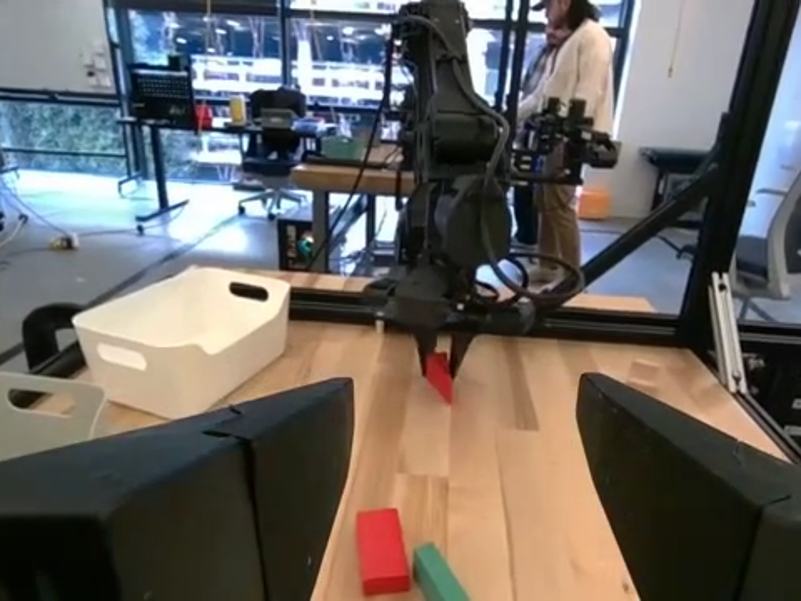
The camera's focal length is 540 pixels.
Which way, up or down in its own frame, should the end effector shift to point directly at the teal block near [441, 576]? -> down
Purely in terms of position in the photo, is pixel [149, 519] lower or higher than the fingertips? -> lower
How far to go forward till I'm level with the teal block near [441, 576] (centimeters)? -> ~16.0 centimeters
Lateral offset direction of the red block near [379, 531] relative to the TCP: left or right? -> left
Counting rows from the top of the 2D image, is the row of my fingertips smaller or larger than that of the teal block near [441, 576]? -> smaller
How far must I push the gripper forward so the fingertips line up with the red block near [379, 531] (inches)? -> ~8.1 inches
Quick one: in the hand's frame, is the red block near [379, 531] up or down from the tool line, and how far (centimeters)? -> down: 22.3 centimeters
